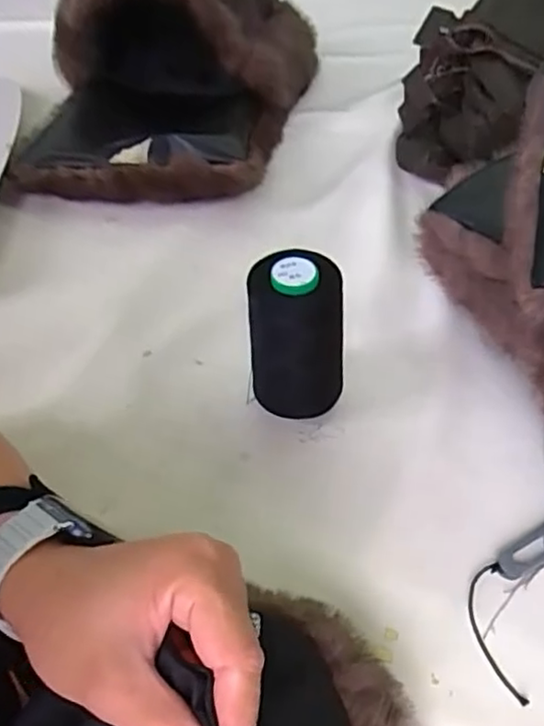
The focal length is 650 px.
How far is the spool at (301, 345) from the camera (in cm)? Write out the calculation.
Edges: (293, 249), (297, 421)
Actual size ≈ 11.5 cm
Size in pixels = sqrt((297 - 293)^2 + (421 - 249)^2) = 172 px
Depth = focal length * actual size / size in pixels = 650 * 11.5 / 172 = 43.5 cm
